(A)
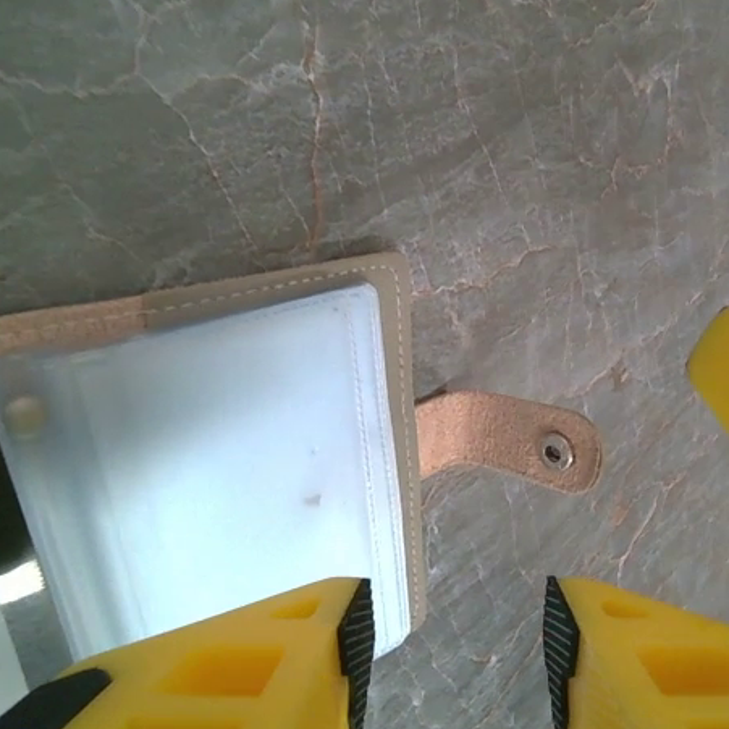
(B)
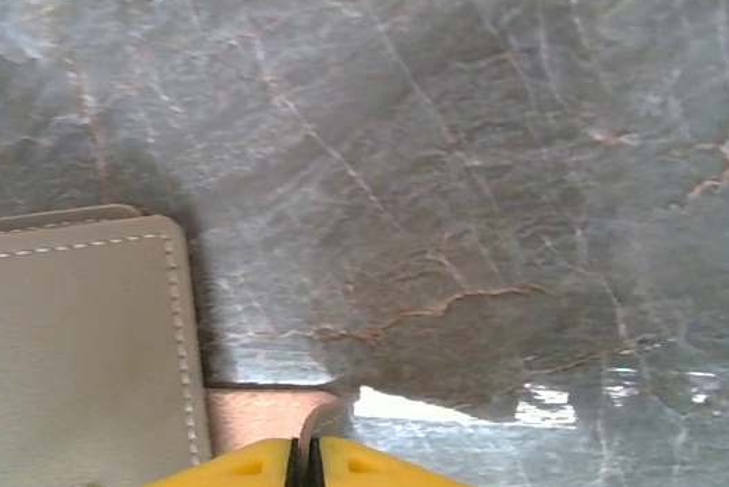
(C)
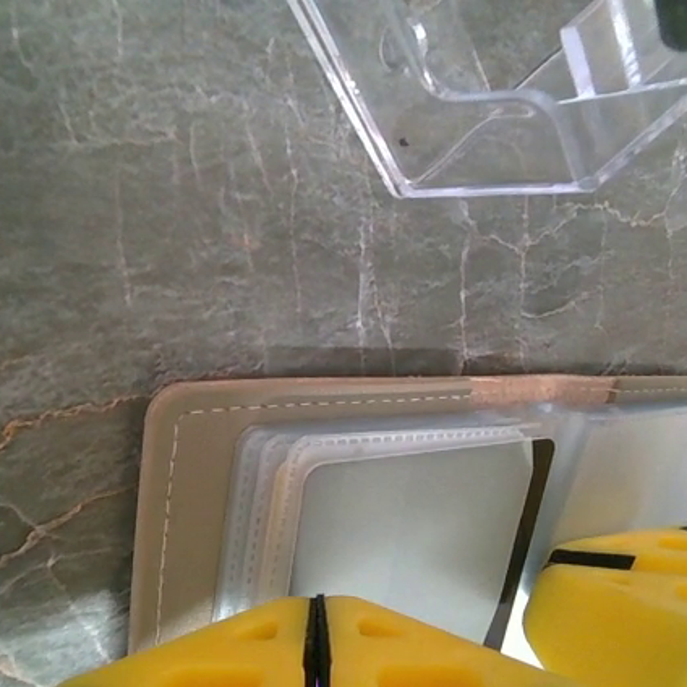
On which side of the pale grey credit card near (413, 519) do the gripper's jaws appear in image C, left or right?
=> Left.
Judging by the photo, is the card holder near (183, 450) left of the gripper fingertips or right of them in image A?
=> Left.
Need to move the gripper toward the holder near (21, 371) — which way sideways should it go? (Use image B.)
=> Left.
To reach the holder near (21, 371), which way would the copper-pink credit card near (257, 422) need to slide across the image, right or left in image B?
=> Left.
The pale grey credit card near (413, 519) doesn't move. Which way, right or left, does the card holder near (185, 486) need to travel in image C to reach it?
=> Right.
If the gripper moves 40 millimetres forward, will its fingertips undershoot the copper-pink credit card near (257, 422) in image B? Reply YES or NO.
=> NO.
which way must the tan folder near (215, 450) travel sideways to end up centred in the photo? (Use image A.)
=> Right.
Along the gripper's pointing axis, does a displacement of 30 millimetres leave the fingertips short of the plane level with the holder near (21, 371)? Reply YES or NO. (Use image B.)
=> NO.
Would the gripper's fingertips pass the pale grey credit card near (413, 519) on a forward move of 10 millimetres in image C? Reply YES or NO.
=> NO.
